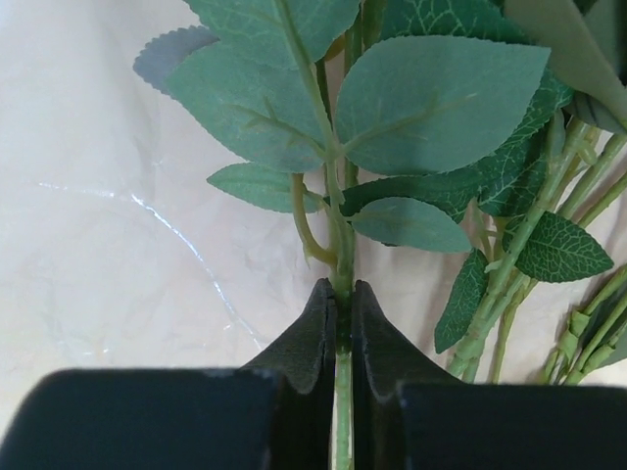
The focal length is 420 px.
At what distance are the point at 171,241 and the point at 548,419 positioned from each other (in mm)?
149

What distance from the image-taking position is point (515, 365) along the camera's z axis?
158 millimetres

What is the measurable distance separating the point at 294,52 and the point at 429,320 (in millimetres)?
107

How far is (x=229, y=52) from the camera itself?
3.72 inches

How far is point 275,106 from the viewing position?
0.327ft

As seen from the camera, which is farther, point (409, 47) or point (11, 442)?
point (409, 47)

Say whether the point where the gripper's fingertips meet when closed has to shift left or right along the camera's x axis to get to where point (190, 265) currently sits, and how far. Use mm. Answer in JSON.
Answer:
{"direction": "left", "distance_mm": 57}

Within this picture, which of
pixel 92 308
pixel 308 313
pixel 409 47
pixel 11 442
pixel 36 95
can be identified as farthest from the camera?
pixel 92 308

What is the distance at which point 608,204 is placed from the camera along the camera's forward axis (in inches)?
4.98

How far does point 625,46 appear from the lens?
0.066m

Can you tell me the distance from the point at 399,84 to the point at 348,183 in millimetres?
35

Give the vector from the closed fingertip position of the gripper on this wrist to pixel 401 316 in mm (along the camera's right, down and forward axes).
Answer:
(22, 12, 8)

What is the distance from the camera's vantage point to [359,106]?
0.089 meters

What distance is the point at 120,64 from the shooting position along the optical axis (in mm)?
141

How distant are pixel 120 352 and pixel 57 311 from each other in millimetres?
30

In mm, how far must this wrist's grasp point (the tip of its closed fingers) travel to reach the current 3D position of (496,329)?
60

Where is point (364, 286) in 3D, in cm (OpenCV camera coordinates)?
(1.7, 1.7, 13.8)

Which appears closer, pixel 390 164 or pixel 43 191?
pixel 390 164

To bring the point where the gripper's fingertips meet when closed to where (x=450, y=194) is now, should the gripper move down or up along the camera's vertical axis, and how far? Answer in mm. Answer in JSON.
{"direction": "up", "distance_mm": 29}

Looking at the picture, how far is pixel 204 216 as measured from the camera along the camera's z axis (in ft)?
0.510

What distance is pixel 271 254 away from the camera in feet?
0.513

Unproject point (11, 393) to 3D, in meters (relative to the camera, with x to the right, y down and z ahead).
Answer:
(-0.136, 0.072, 0.200)

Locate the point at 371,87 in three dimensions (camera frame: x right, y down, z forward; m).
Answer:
(0.012, -0.030, 0.085)

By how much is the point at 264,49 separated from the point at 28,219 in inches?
4.96

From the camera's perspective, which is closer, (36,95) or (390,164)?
(390,164)

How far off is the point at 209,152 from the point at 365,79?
7.6 cm

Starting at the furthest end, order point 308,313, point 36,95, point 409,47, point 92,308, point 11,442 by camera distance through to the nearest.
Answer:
1. point 92,308
2. point 36,95
3. point 308,313
4. point 409,47
5. point 11,442
